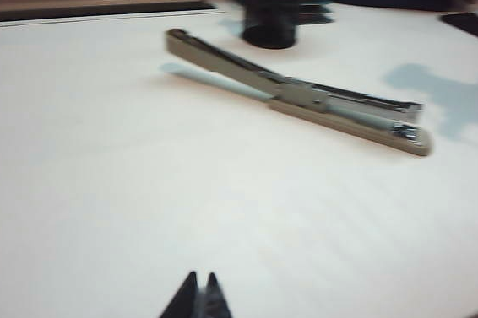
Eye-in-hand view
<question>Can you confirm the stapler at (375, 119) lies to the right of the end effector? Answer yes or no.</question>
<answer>Yes</answer>
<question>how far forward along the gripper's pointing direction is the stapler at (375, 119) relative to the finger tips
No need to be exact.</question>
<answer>~10 inches</answer>
